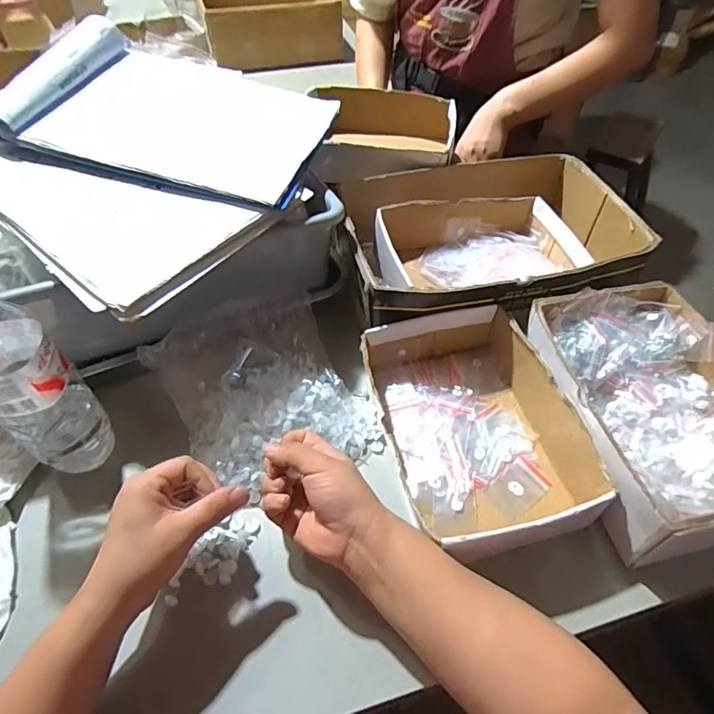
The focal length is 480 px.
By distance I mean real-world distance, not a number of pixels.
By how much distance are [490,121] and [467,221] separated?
0.212m

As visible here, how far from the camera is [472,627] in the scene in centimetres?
32.9

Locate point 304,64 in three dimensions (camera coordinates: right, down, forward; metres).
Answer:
(-0.126, -0.709, 1.181)

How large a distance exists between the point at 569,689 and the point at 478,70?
0.862m

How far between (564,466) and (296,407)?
0.272 m

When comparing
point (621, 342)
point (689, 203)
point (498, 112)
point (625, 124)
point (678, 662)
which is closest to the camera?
point (621, 342)

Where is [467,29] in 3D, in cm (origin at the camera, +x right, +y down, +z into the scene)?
(18.3, -53.6, 78.4)

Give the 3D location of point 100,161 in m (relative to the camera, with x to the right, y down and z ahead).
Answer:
(-0.251, -0.193, 0.492)

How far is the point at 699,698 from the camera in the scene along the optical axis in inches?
23.29

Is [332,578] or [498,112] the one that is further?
[498,112]

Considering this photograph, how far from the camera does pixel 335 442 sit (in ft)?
1.616

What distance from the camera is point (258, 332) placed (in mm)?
509

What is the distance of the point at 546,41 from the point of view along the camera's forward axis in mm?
802

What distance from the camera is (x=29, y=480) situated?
0.482 m

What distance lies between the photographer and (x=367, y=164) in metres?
0.697

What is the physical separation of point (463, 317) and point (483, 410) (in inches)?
4.15

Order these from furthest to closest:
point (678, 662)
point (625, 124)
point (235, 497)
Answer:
1. point (625, 124)
2. point (678, 662)
3. point (235, 497)

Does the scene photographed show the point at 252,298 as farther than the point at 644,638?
No

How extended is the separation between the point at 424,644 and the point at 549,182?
63.0 cm

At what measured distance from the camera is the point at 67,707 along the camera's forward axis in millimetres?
317

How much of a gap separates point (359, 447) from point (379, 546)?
0.472ft

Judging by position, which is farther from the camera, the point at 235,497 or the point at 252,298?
the point at 252,298

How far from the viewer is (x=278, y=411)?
0.499 metres
